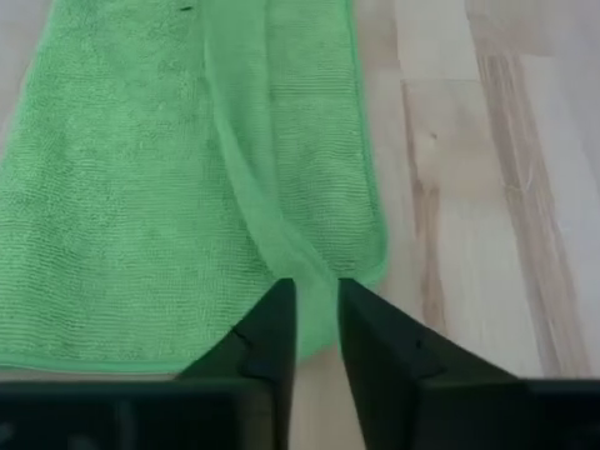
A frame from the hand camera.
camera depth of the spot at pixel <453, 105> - 238mm.
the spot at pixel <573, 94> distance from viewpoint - 243mm.
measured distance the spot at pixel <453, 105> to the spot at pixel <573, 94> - 71mm.
